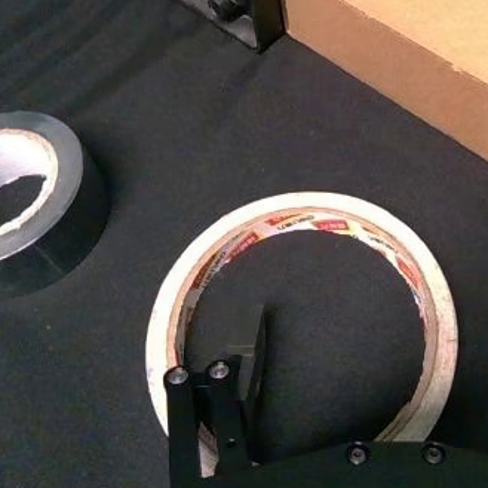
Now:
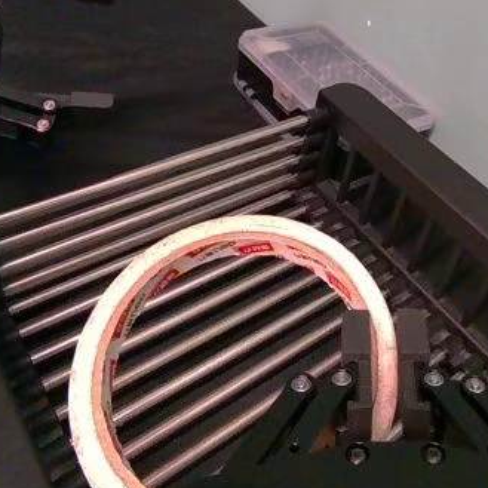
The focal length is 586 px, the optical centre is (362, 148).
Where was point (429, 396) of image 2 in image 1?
on the gripper
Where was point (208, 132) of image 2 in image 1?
out of view
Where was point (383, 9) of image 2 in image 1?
out of view
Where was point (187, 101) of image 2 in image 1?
out of view
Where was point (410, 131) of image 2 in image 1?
out of view
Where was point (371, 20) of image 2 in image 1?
out of view
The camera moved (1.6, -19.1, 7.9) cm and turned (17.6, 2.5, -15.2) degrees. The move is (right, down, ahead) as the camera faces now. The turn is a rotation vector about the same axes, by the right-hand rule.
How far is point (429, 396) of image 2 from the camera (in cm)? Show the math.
Same point in image 1: it moves with the camera, so can't triangulate
Estimated depth ≈ 15.0 cm
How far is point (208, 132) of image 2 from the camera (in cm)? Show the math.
Same point in image 1: out of view, so can't triangulate
Estimated depth ≈ 45.5 cm
